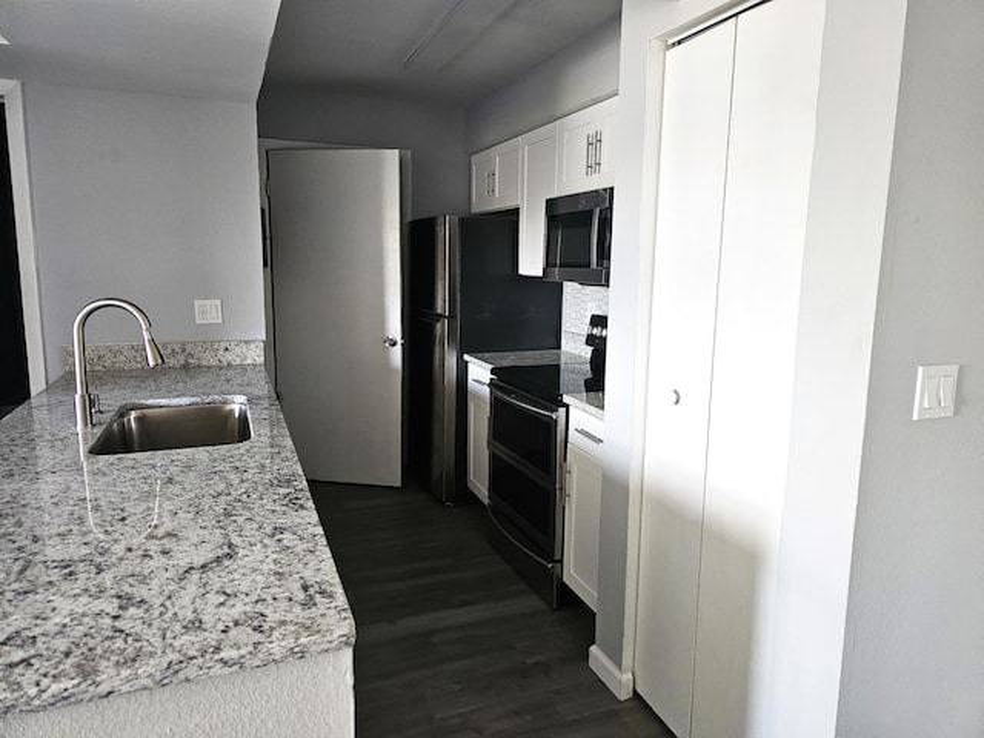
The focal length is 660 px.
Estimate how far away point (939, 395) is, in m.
1.34
